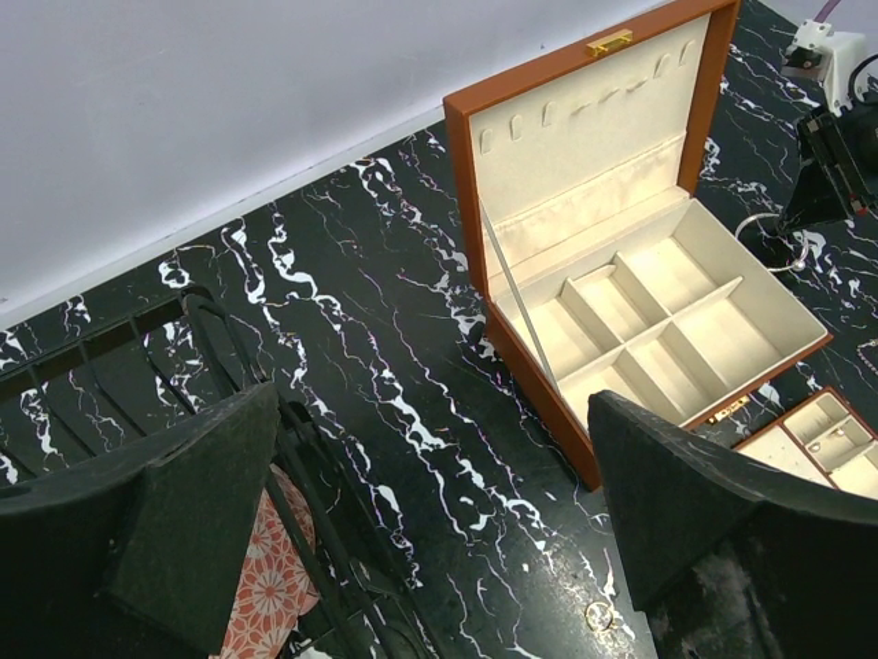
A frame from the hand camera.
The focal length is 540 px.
### Suppose the marble gets packed so it sits right over the box lid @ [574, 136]. In the photo, does the marble move right or left?
A: left B: right
B

### Select true or false: in the wrist camera view, the gripper is to the left of the box lid.
A: true B: false
A

### If one sentence says the brown box @ [618, 287] is not left of centre and another says the brown box @ [618, 287] is not right of centre, which sentence is wrong, the first or the second?
A: the first B: the second
B

### If I poke the gold clasp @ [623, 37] on its right side, will it slide toward the centre of the photo?
A: yes B: no
A

### Looking at a see-through print of this image from behind, is the gold clasp to the right or left of the marble?
A: left B: right
A

### Is the pixel column number of the brown box @ [618, 287] higher than that of the image's centre column?
A: no B: yes
B

